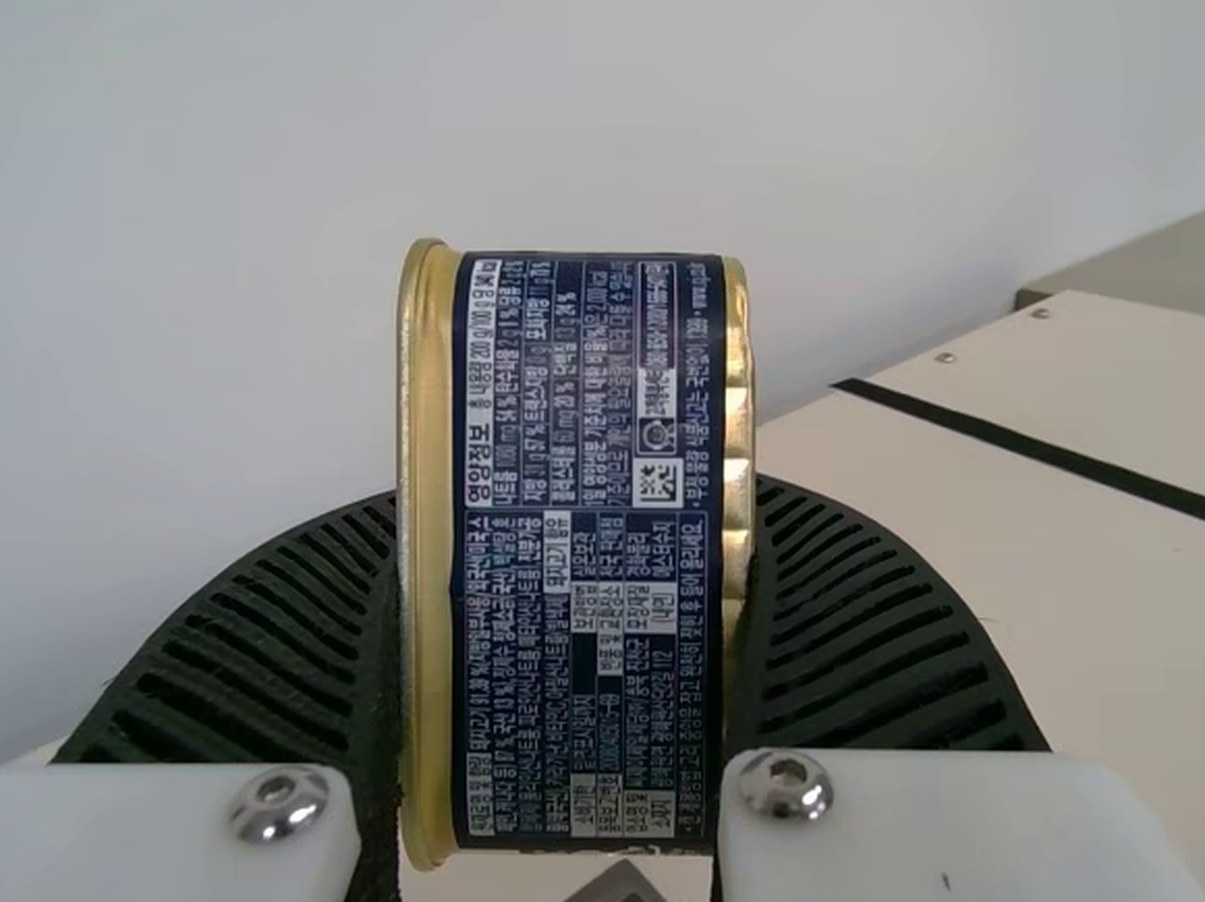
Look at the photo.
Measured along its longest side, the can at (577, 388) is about 3.1 in.
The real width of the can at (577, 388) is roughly 1.8 in.
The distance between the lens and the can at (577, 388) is 4.1 in.
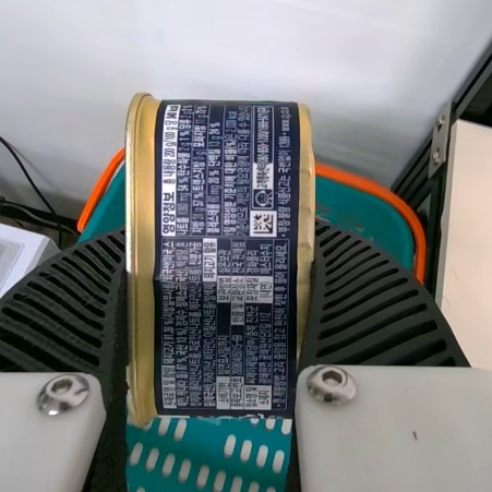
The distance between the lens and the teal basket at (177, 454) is 17.7 in.
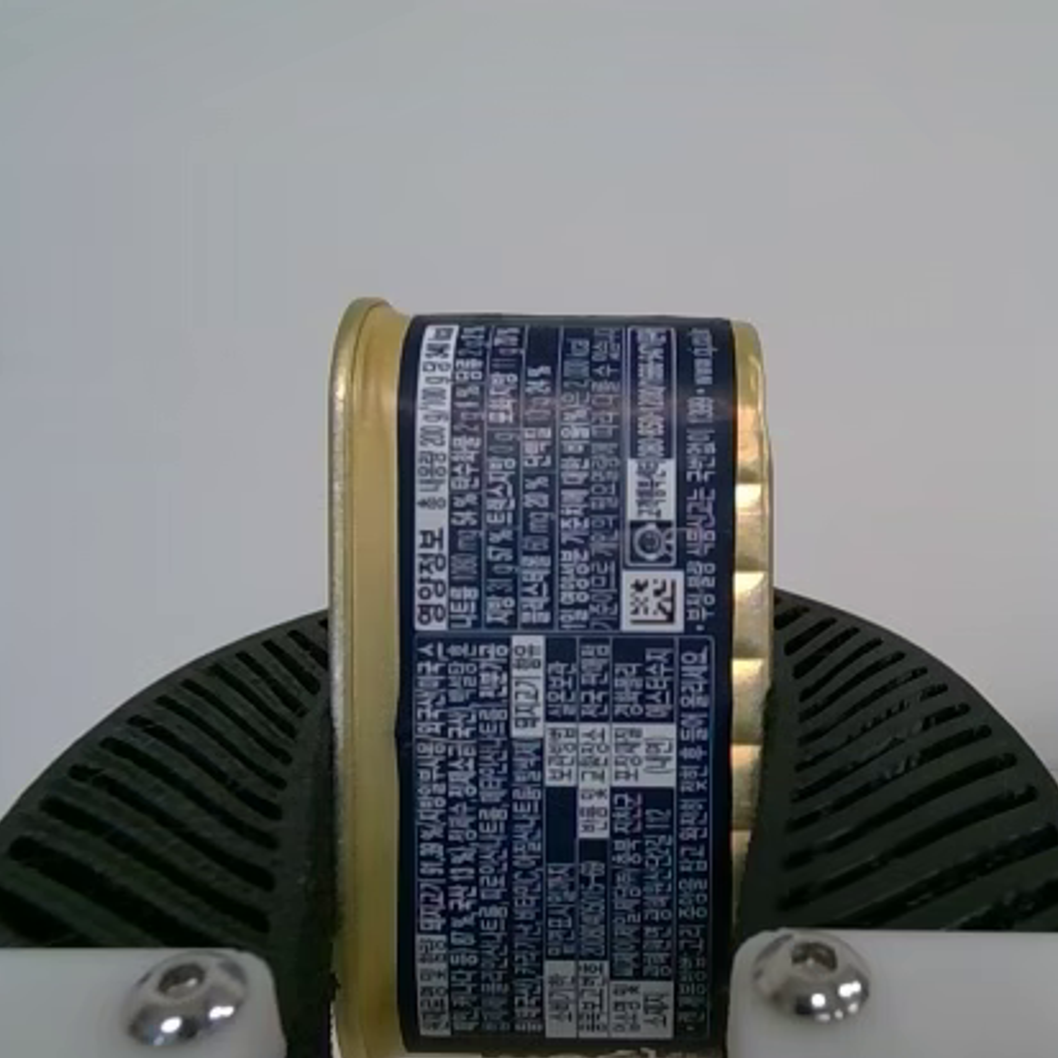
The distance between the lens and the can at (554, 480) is 4.1 in.
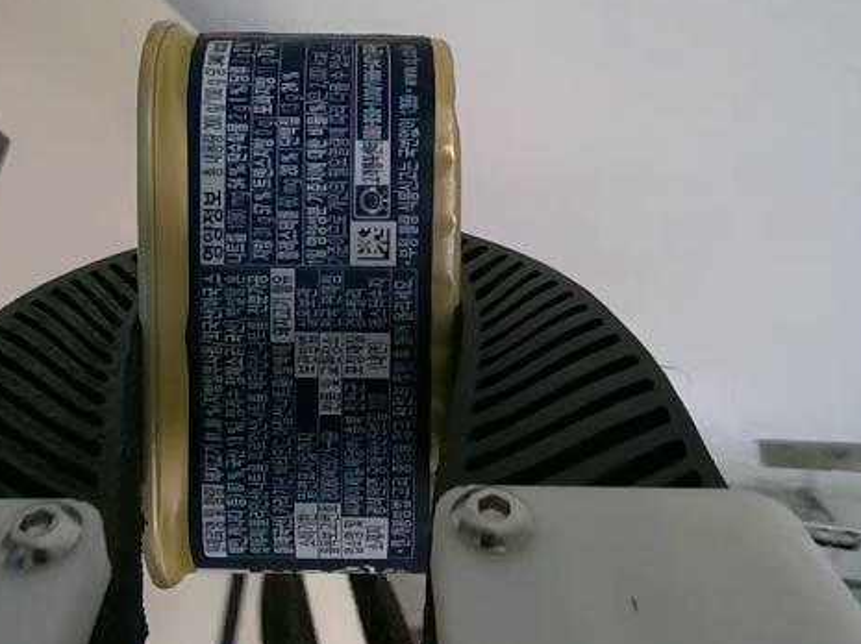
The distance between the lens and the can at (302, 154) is 4.2 in.
